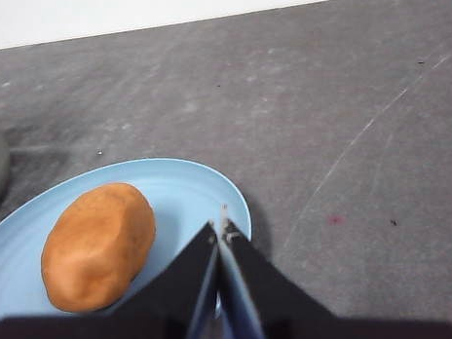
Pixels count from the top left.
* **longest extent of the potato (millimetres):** 83
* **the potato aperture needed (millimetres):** 58
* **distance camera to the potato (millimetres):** 248
